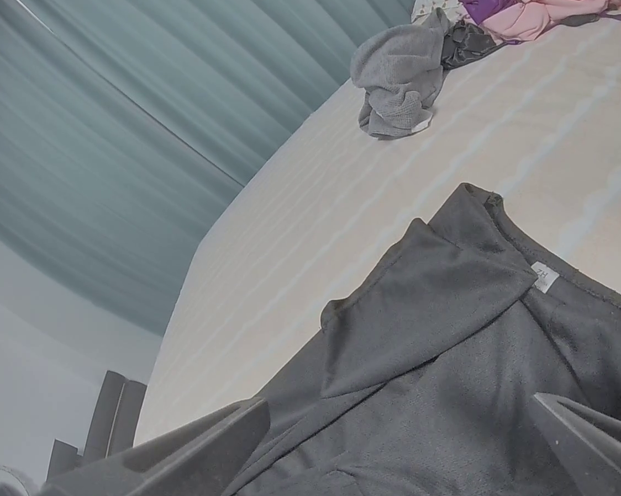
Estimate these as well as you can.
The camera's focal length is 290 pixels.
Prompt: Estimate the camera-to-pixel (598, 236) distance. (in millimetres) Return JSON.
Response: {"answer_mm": 117}

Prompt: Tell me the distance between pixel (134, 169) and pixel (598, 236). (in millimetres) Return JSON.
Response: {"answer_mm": 2016}

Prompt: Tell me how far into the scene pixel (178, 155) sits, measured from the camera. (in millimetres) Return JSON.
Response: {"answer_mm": 1616}

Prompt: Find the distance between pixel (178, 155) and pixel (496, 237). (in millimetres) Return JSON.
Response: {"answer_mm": 1785}

